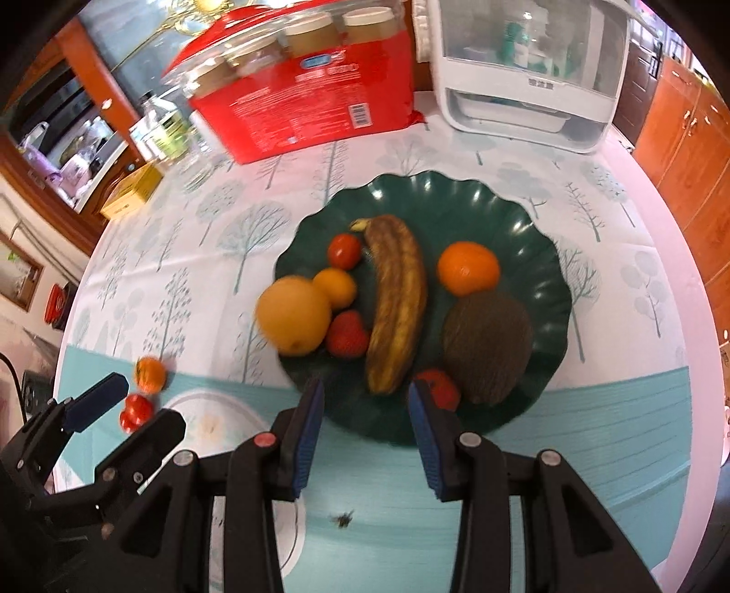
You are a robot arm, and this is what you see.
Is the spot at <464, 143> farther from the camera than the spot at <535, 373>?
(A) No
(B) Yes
(B) Yes
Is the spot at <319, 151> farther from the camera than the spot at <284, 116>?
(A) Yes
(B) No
(A) Yes
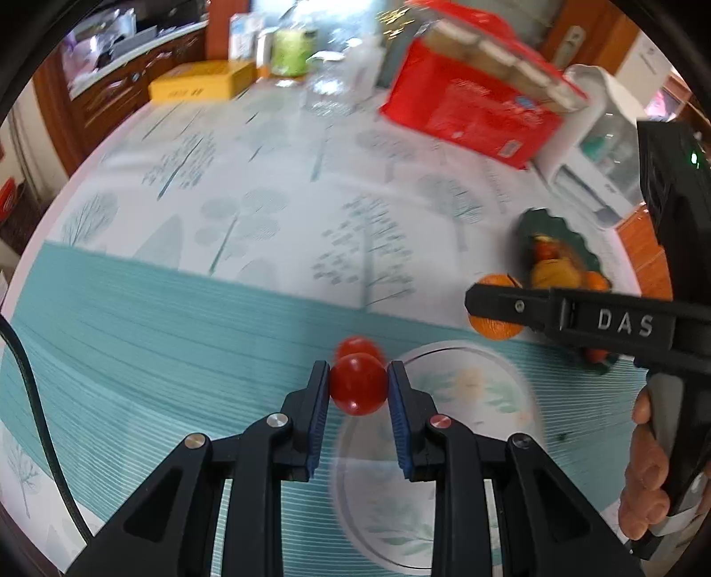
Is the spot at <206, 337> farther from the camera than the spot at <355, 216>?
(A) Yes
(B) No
(B) No
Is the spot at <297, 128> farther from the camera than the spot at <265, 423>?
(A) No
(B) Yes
(B) Yes
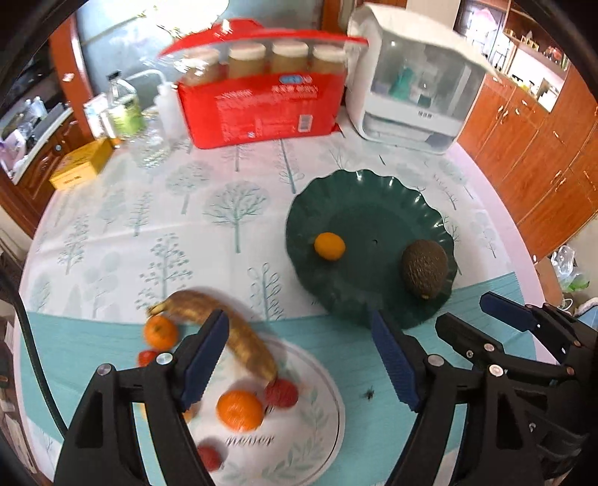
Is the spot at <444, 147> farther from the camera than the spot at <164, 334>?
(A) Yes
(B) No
(A) Yes
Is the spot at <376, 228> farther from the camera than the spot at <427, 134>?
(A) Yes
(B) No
(B) No
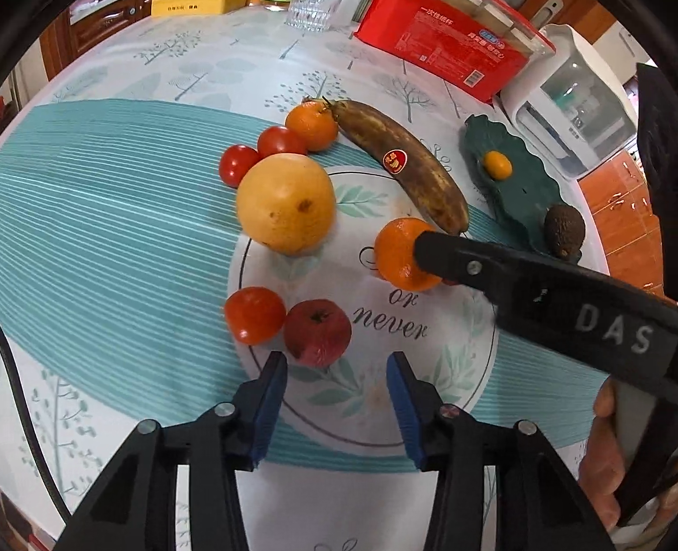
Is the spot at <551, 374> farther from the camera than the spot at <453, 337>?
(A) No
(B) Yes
(B) Yes
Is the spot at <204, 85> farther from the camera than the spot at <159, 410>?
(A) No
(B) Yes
(B) Yes
